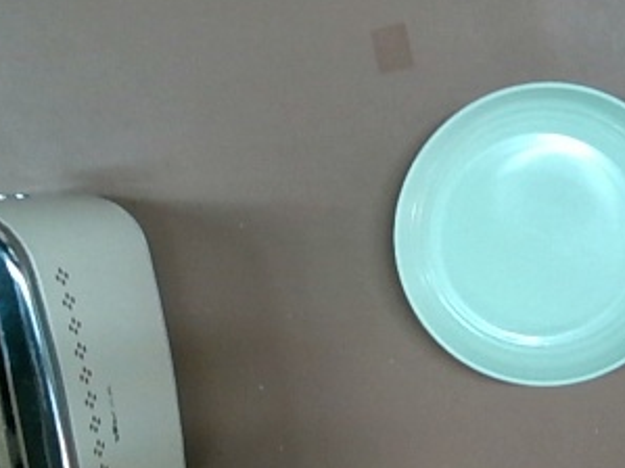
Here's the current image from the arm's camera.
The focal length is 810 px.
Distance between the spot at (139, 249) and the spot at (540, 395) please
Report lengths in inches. about 11.4 inches
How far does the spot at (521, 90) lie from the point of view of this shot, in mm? about 516 millimeters
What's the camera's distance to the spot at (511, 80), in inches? about 21.1 inches
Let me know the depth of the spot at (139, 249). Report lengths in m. about 0.542 meters
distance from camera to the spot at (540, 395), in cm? about 54.8 centimeters
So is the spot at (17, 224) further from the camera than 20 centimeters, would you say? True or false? true
